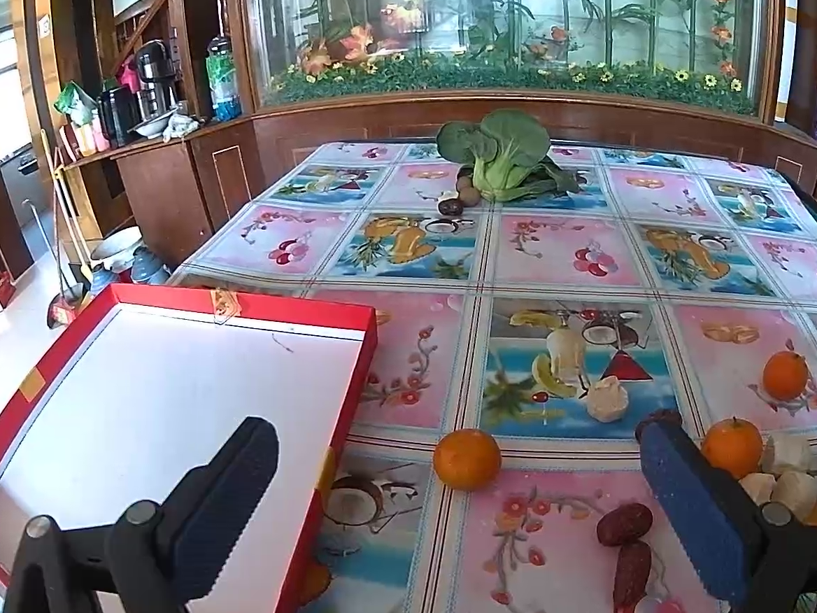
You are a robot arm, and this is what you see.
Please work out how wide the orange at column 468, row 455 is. Just about 0.03 m.
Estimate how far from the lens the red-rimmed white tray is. Looks like 0.23 m.
